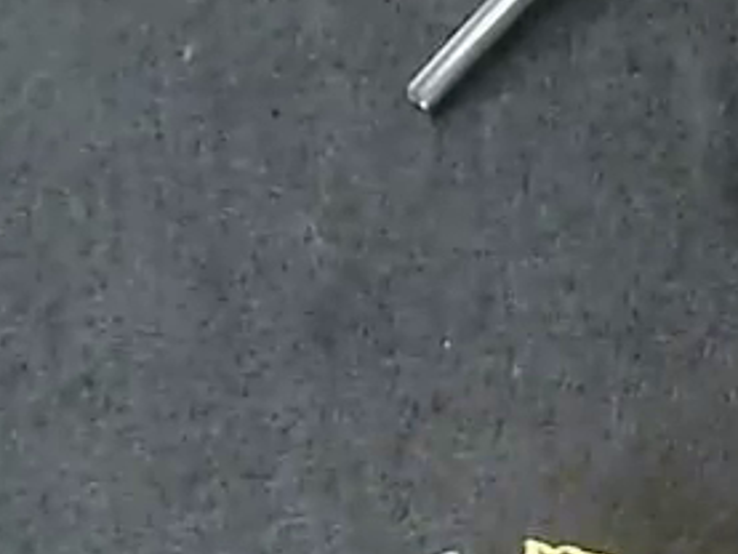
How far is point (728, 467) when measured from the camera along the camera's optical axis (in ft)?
0.454

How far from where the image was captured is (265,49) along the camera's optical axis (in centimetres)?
17.1

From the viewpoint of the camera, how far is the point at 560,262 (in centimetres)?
15.1

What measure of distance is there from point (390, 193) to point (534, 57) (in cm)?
2.6

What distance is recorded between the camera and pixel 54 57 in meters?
0.180

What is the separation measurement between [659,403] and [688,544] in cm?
1.7

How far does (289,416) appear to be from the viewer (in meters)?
0.156

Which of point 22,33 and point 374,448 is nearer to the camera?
point 374,448

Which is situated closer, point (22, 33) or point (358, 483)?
point (358, 483)

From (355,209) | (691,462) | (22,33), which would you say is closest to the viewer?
(691,462)

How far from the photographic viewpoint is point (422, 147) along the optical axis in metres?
0.160

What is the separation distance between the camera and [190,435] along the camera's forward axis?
15.9cm

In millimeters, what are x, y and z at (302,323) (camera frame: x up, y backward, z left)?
(-6, -159, 9)

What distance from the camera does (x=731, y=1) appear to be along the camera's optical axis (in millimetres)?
154

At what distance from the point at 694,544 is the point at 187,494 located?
2.53 inches

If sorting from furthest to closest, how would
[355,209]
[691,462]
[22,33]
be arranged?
[22,33]
[355,209]
[691,462]

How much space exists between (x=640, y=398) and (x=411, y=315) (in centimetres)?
3.1

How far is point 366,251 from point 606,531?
48 millimetres

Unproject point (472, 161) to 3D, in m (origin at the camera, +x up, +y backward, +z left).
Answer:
(0.015, -0.158, -0.013)

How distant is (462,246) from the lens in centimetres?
15.5

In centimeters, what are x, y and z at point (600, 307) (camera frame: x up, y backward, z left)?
(-0.4, -14.8, -2.8)
